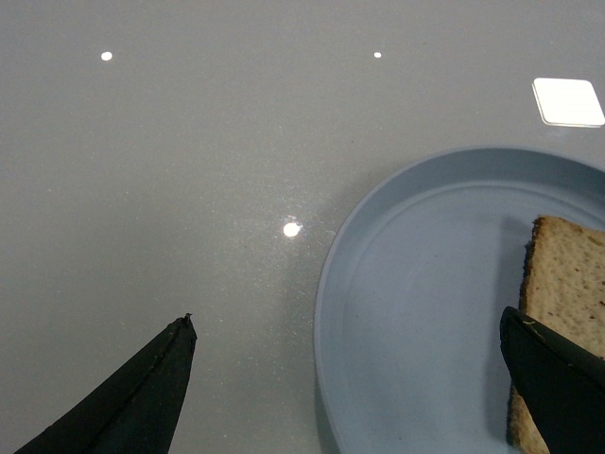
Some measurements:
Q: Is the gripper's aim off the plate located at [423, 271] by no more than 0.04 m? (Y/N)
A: N
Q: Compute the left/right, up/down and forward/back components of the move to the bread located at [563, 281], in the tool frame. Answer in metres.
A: right 0.109 m; down 0.034 m; forward 0.057 m
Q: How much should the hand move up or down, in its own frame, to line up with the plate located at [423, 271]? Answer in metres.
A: down 0.044 m
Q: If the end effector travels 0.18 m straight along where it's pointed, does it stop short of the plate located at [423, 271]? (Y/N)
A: N
